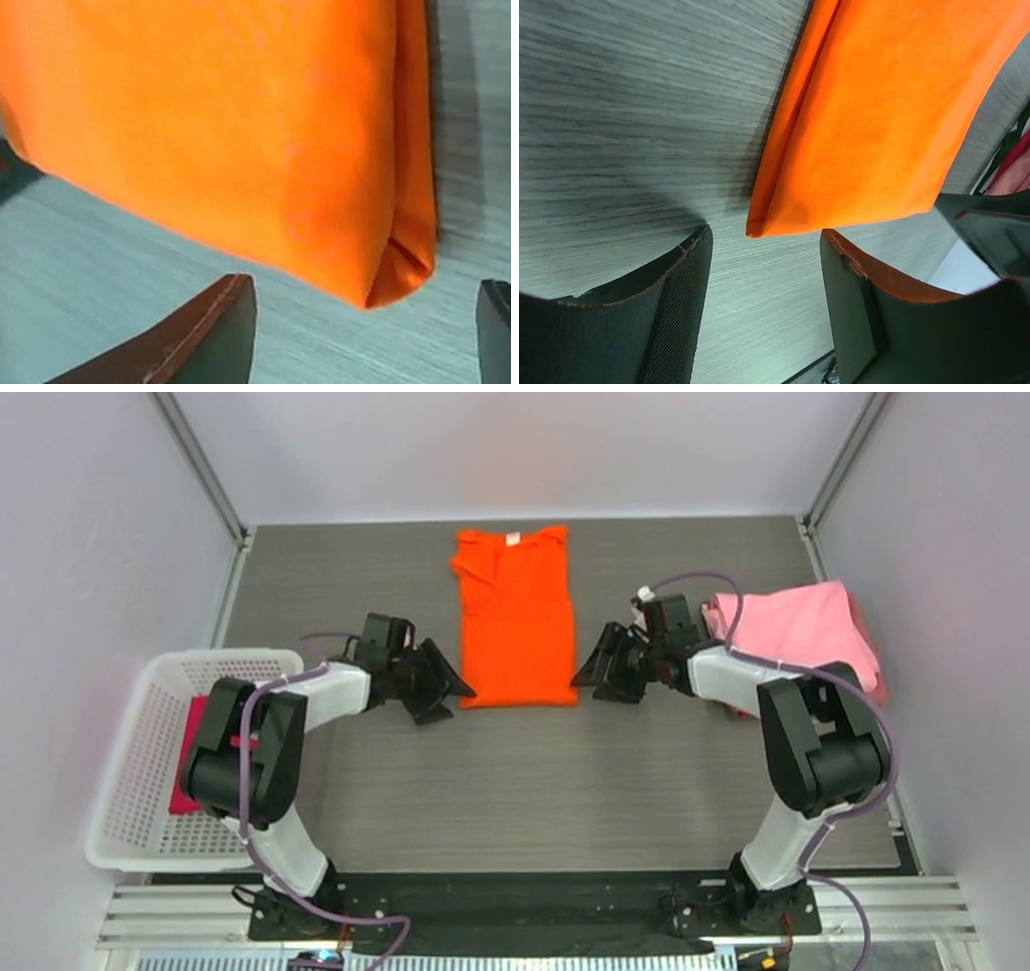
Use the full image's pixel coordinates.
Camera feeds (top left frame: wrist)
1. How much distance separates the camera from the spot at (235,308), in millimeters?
128 mm or so.
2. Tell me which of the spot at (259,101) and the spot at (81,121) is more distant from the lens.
The spot at (81,121), it's more distant.
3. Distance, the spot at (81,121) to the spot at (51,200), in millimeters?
That's roughly 129 mm.
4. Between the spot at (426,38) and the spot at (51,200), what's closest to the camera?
The closer one is the spot at (426,38).
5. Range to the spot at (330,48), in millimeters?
About 158 mm.
